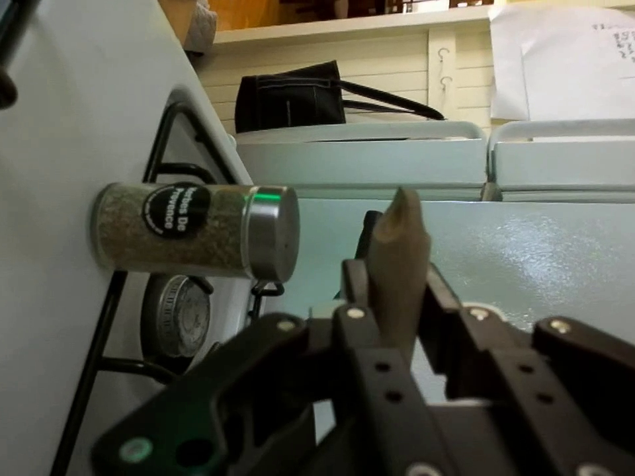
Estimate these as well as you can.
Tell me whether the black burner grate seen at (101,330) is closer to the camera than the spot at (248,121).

yes

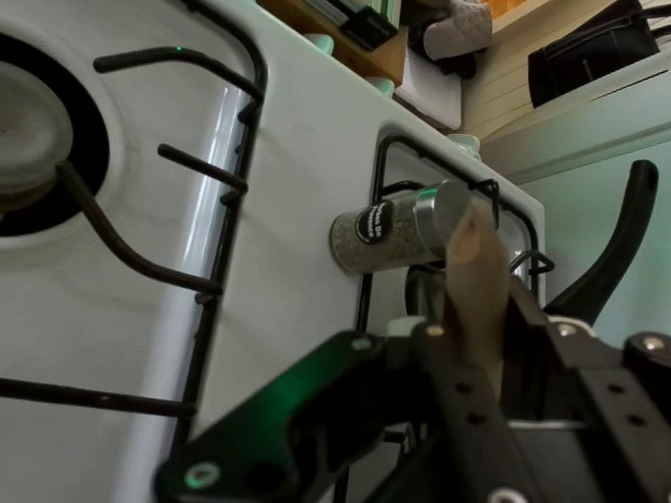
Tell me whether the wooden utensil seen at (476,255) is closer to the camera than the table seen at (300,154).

yes

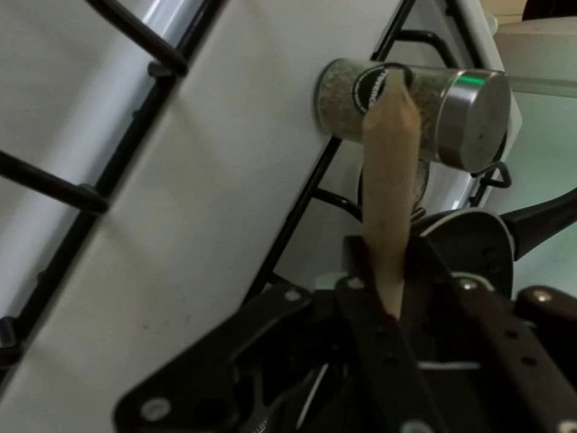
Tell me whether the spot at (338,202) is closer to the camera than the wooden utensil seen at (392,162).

no

